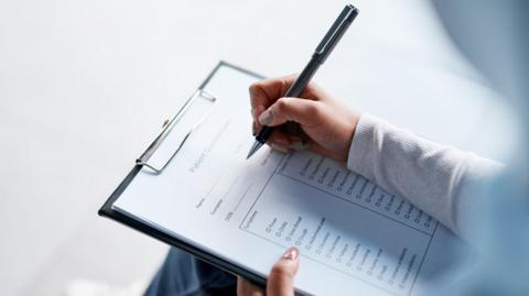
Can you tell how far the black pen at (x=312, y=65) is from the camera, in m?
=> 0.728
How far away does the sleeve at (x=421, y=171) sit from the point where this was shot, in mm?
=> 698
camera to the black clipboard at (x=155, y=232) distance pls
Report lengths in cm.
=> 68.7
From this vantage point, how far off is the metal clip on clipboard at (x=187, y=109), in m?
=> 0.771
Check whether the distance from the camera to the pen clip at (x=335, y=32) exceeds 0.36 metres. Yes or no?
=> Yes
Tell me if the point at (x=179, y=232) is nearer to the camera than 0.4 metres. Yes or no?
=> No
